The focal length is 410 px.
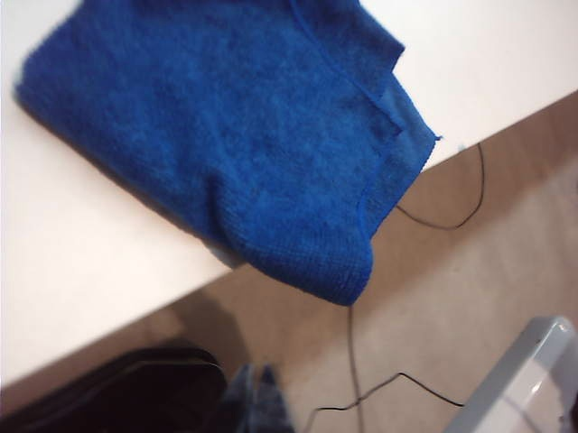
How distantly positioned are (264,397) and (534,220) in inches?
79.08

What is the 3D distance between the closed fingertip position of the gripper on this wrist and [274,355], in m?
0.915

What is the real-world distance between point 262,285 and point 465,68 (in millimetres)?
746

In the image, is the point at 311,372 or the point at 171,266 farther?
the point at 311,372

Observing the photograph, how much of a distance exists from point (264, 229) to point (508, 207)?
5.829 feet

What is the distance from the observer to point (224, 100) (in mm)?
173

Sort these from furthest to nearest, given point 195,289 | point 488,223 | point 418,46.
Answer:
point 488,223 > point 418,46 > point 195,289

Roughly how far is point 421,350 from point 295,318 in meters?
0.477

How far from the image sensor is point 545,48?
42.0 cm

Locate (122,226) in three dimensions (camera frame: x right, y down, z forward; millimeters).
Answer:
(-65, 3, 153)

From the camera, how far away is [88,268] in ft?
0.472

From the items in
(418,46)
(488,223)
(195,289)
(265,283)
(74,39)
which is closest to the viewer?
(74,39)

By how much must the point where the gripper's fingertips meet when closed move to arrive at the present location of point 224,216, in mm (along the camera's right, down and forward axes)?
(-18, -38, 59)

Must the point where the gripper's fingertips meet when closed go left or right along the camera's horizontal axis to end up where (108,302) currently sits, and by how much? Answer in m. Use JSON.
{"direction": "left", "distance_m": 0.057}

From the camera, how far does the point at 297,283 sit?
168 mm

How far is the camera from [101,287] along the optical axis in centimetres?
14.5

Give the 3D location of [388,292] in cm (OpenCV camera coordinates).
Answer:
(27.2, 22.3, 121.4)

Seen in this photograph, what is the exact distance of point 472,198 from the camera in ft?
5.144

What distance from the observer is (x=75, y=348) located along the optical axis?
0.137 m

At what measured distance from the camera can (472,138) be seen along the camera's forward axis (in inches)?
12.14

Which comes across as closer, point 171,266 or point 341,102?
point 171,266

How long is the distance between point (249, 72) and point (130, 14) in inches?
2.05

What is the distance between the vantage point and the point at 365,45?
8.94 inches

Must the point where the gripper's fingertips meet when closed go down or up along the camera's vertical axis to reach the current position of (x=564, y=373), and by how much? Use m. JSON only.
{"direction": "down", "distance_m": 0.091}

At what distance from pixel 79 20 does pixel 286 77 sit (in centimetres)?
8.8

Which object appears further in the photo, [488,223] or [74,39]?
[488,223]

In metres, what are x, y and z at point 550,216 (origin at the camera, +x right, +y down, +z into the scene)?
(1.170, -0.007, 1.901)
